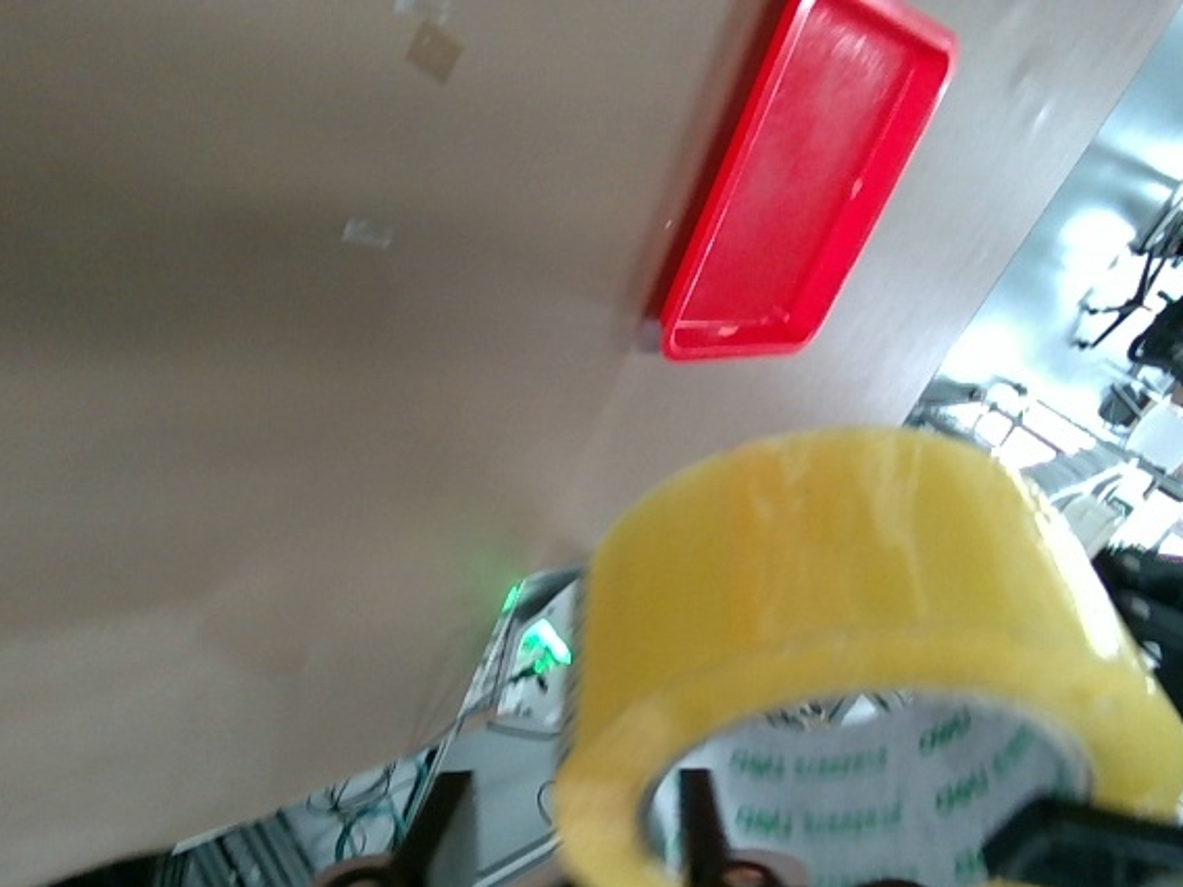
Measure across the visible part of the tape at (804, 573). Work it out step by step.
Actual size ≈ 11.6 cm
Edge pixels: (572, 679), (1147, 676)
Apparent size = √((1147 − 572)² + (679 − 676)²) = 575 px
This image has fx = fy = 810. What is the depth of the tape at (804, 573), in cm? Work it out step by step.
Distance = focal length × actual size / apparent size = 810 × 11.6 / 575 = 16.3 cm
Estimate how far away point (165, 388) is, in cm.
48.1
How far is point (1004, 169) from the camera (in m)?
1.050
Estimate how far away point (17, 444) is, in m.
0.445
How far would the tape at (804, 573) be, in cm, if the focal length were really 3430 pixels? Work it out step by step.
Distance = focal length × actual size / apparent size = 3430 × 11.6 / 575 = 69.2 cm
